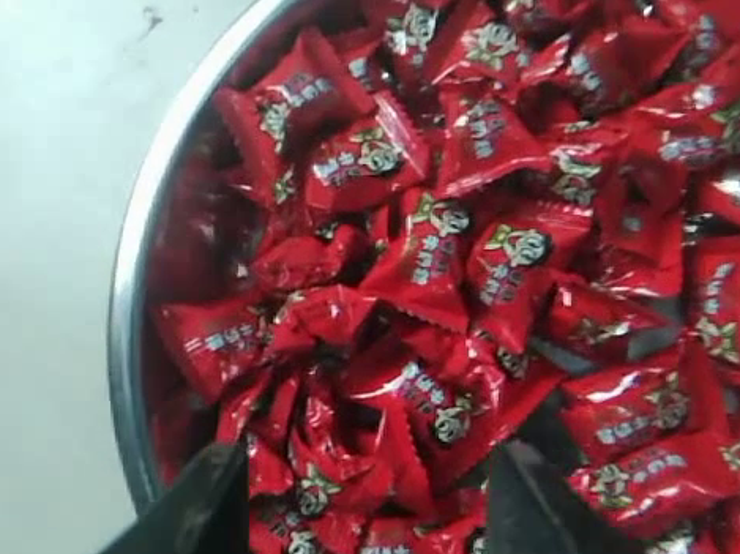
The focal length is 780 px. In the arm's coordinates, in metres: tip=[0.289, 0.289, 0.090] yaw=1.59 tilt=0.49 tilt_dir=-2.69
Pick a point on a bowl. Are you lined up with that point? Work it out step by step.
Bowl: at (123, 325)
Where the gripper would land: (437, 440)
Offset right in the picture ≈ -0.079 m
Offset up in the picture ≈ 0.029 m
Picture right, in the arm's axes = (cos(yaw), sin(yaw)) = (cos(1.59), sin(1.59)) = (-0.019, 1.000)
Picture up, in the arm's axes = (-sin(yaw), cos(yaw)) = (-1.000, -0.019)
Move = offset right × picture right + offset up × picture up = -0.079 × (-0.019, 1.000) + 0.029 × (-1.000, -0.019) = (-0.027, -0.080) m
New position = tip + move = (0.289, 0.289) + (-0.027, -0.080) = (0.262, 0.209) m
Distance to move = √((-0.027)² + (-0.080)²) = 0.084 m
Lined up (within 0.02 m)? 0.084 ≥ 0.02, so no
